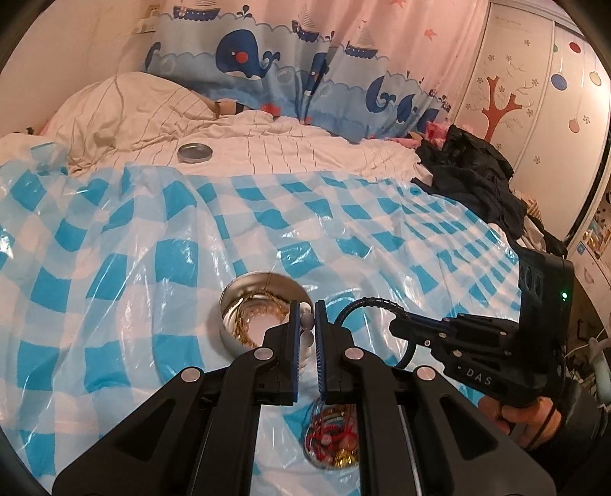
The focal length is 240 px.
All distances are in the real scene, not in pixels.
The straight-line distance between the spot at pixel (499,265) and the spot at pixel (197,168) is 88.8 centimetres.
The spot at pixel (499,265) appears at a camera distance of 53.6 centimetres.
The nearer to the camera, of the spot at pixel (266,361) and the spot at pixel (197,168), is the spot at pixel (266,361).
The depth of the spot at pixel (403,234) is 46.7 centimetres.
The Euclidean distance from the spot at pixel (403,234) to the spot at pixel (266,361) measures 45.7 centimetres.
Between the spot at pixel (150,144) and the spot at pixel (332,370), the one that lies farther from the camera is the spot at pixel (150,144).
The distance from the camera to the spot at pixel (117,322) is 17.4 centimetres.
